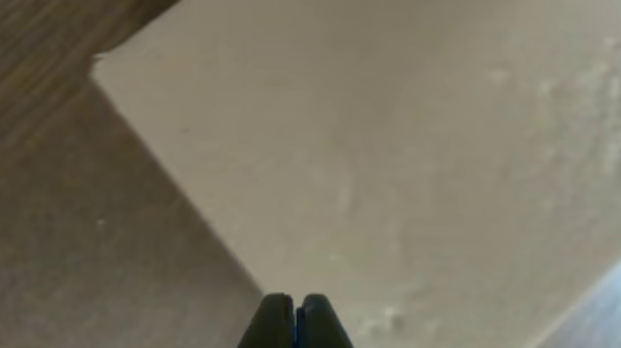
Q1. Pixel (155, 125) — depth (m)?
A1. 0.157 m

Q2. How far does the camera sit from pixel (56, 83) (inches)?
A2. 9.7 in

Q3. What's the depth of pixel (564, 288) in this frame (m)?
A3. 0.155 m

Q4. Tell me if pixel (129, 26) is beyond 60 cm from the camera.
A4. no

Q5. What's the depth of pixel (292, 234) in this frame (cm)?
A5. 15.4 cm

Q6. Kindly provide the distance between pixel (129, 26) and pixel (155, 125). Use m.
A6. 0.115 m

